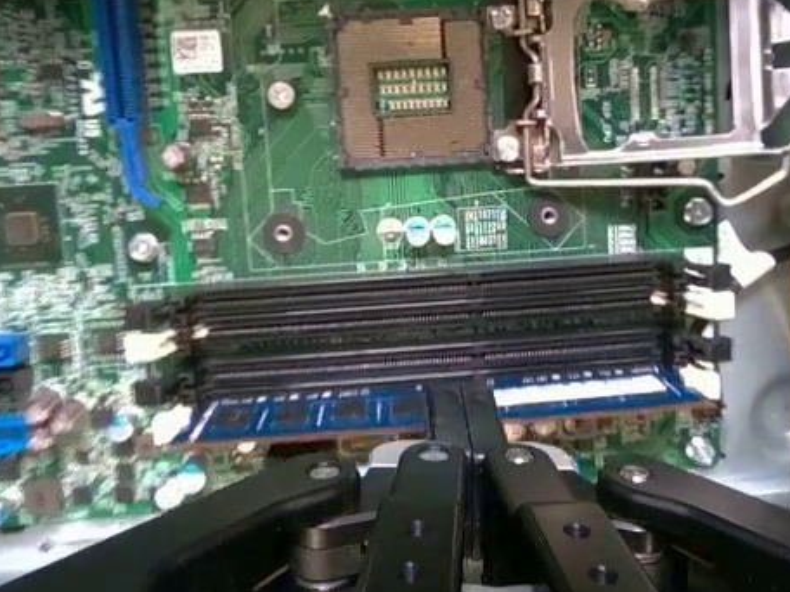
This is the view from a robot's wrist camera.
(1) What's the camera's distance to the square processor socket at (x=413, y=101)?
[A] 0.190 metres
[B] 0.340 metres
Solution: [A]
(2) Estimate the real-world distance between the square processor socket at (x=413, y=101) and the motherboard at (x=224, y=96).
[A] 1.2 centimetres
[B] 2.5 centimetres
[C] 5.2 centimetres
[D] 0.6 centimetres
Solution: [C]
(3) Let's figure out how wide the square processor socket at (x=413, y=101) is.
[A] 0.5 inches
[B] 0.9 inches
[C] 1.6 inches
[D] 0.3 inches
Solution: [C]
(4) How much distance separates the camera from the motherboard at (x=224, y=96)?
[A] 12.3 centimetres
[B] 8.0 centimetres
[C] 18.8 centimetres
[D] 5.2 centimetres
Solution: [C]
